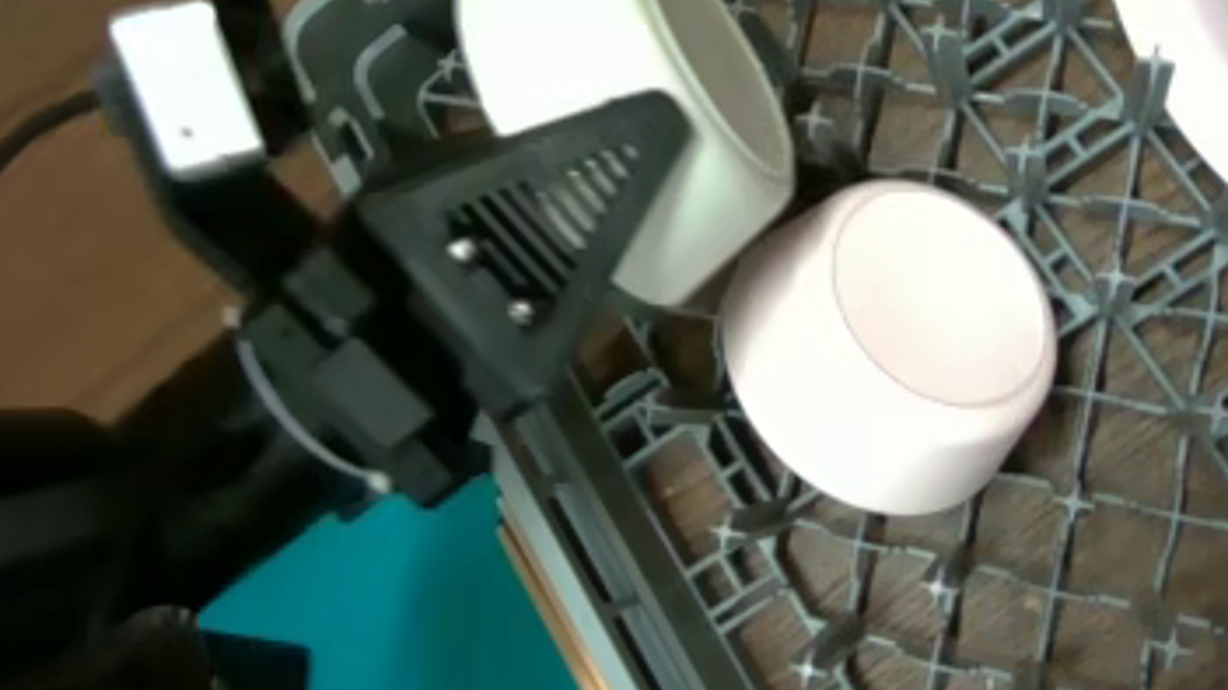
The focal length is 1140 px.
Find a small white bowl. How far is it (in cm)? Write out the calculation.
Location: (886, 320)
Edge pixels: (779, 457), (1001, 235)
Span in the image = √((1001 − 779)² + (457 − 235)²) = 314 px
True span ≈ 10.9 cm
Distance = focal length × true span / span in the image = 1140 × 10.9 / 314 = 39.6 cm
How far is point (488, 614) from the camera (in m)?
0.51
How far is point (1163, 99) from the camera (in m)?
0.41
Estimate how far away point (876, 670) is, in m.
0.45
